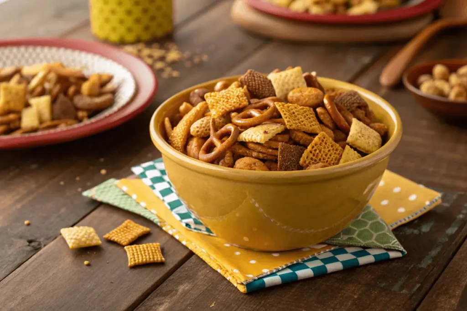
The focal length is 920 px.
the teal checkered napkin @ (351, 235) depth value (centimetres):
57.2
depth of the yellow ceramic container @ (276, 192) (centimetres):
51.5
the yellow polka dot napkin @ (261, 264) observed depth (centimetres):
54.6
point (107, 235) depth estimate (centimetres):
57.9
